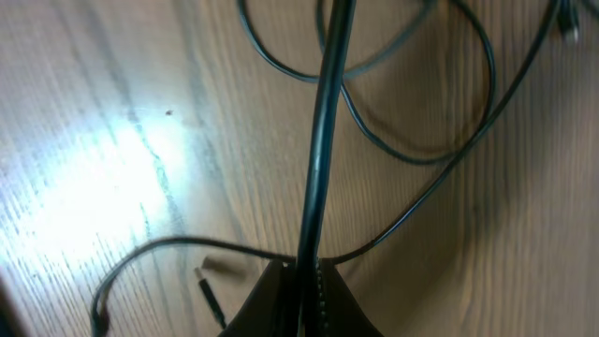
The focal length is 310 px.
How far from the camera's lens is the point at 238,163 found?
0.24 meters

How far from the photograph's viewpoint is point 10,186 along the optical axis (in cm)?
22.4

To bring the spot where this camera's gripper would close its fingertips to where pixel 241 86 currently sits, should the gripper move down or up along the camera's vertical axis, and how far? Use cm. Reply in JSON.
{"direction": "up", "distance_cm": 9.6}

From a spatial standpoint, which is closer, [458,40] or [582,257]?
[458,40]

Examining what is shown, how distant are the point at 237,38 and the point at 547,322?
0.41m

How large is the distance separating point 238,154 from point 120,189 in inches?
3.73

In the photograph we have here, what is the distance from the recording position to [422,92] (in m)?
0.25

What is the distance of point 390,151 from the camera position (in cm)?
25.4

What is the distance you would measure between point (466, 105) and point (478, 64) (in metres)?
0.03

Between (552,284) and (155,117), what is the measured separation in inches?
16.05

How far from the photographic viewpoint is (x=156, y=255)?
24.9cm

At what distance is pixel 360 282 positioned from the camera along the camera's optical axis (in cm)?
27.9

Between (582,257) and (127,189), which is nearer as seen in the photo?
(127,189)

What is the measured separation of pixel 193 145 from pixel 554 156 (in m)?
0.32

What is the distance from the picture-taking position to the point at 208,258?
256mm

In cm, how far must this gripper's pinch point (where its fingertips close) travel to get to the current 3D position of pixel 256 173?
15.6

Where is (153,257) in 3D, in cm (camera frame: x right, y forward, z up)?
(-12.3, 25.0, -7.3)

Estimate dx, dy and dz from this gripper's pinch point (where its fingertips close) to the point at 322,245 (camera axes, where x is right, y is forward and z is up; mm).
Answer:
(19, 170, -33)

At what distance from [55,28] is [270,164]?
0.572ft

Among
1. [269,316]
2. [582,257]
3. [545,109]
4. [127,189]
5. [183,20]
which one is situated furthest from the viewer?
[582,257]

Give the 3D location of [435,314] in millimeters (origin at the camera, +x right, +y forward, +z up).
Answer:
(133, 299, -144)

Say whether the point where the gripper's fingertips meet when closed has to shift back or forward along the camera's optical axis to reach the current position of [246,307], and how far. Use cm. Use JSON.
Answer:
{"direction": "back", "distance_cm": 3.1}

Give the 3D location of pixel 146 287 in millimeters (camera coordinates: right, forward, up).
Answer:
(-131, 255, -100)

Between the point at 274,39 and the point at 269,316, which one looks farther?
the point at 274,39

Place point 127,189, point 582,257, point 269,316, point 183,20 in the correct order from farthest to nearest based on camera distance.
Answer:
point 582,257, point 127,189, point 183,20, point 269,316

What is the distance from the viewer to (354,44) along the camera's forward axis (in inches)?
9.11

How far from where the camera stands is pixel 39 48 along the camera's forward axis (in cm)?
20.6
